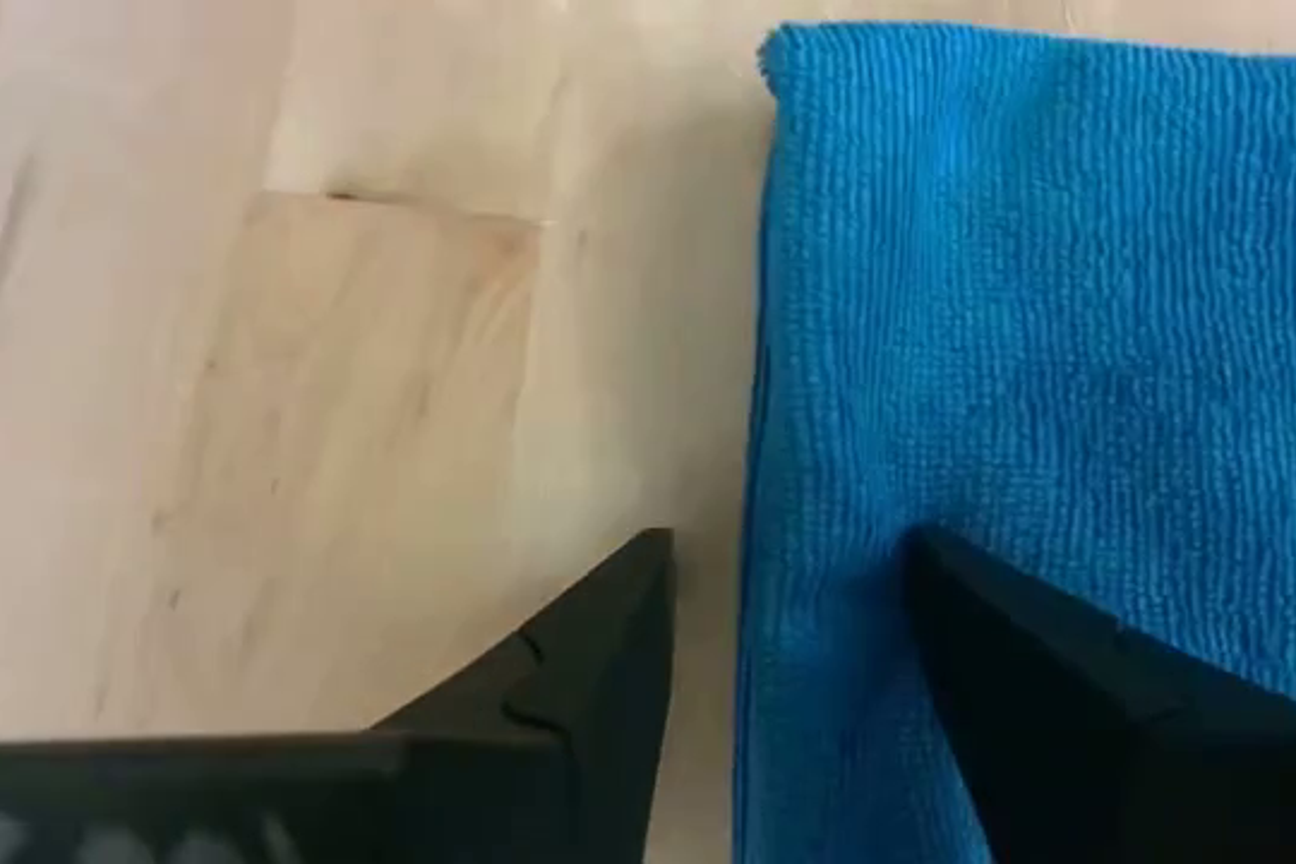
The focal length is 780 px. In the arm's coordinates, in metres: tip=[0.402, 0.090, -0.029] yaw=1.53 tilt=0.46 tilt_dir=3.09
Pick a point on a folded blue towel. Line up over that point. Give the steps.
Folded blue towel: at (1126, 361)
Going straight down, the gripper lands at: (813, 563)
Offset right in the image ≈ 0.039 m
Offset up in the image ≈ 0.027 m
Image right, in the arm's axes = (cos(yaw), sin(yaw)) = (cos(1.53), sin(1.53)) = (0.041, 0.999)
Image up, in the arm's axes = (-sin(yaw), cos(yaw)) = (-0.999, 0.041)
Move = offset right · image right + offset up · image up = 0.039 · (0.041, 0.999) + 0.027 · (-0.999, 0.041) = (-0.025, 0.040) m
Goal = tip + move = (0.402, 0.090) + (-0.025, 0.040) = (0.377, 0.130) m
Length of the move = √((-0.025)² + 0.040²) = 0.047 m
Lined up already (within 0.02 m)? 0.047 ≥ 0.02, so no
